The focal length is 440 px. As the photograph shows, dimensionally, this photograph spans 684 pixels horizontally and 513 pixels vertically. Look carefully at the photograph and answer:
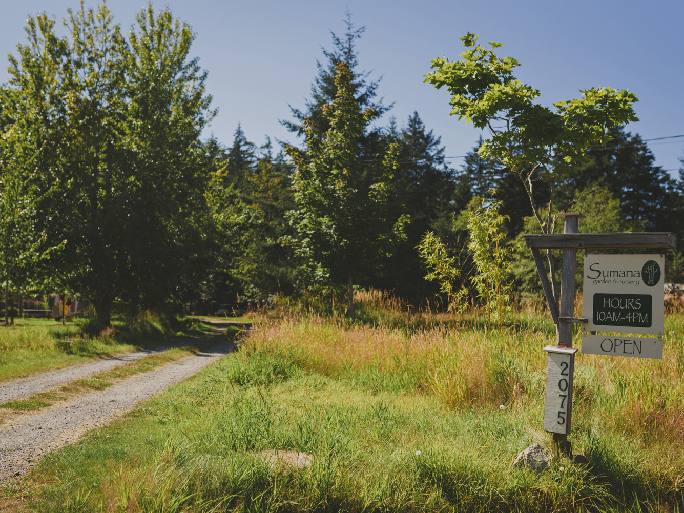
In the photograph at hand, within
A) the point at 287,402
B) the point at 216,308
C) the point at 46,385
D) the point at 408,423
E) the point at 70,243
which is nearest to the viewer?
the point at 408,423

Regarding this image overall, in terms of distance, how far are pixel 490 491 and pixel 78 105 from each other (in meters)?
16.4

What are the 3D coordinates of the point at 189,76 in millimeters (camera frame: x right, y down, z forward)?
(-6035, -7100, 17083)

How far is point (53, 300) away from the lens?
94.8 ft

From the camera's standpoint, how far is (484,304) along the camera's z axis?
10.3 meters

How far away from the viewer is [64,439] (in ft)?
15.6

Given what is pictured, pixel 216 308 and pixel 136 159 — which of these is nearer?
pixel 136 159

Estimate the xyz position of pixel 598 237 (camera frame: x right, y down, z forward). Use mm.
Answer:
(2212, -168, 3822)

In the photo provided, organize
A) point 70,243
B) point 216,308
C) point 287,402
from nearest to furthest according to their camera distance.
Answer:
point 287,402 → point 70,243 → point 216,308

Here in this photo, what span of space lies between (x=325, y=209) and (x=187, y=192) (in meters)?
6.05

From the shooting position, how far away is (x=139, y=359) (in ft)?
35.5

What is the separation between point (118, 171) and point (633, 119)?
47.4 ft

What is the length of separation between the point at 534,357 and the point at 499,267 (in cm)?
312

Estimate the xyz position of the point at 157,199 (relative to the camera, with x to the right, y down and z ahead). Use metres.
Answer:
(-6.45, -2.00, 15.04)

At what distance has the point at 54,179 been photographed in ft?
44.9

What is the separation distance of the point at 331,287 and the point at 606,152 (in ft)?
88.2

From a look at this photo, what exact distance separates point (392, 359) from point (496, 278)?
9.93 ft

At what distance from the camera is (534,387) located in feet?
17.2

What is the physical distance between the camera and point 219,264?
19144 mm

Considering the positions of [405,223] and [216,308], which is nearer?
[405,223]

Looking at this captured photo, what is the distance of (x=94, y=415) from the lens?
582cm

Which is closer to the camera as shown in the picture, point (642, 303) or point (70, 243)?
point (642, 303)

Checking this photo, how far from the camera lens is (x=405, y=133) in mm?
35349
